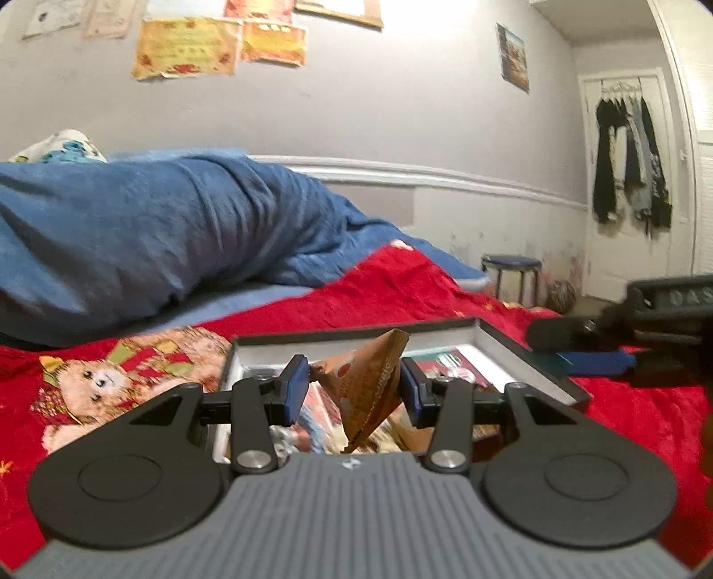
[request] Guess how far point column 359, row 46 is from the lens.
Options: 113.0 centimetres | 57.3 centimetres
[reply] 113.0 centimetres
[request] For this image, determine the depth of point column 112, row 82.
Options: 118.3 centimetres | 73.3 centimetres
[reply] 73.3 centimetres
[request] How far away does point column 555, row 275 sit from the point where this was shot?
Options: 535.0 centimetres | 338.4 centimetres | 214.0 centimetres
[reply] 214.0 centimetres
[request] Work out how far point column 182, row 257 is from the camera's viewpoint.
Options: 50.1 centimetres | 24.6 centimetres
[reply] 50.1 centimetres
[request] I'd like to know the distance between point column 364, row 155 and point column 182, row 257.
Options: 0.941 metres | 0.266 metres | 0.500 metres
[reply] 0.941 metres
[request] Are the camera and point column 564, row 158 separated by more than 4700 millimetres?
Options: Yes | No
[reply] No
